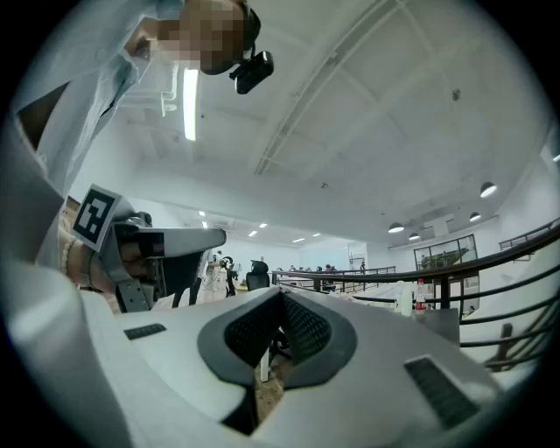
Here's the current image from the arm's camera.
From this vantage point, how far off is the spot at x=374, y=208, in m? 4.809 m.
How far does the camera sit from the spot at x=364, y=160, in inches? 111.6 in.
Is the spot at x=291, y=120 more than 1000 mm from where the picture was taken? Yes.
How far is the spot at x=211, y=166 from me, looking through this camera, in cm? 295.1 cm.
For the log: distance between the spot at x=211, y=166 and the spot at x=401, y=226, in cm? 568.4 cm.
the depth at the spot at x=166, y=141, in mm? 2173 mm.
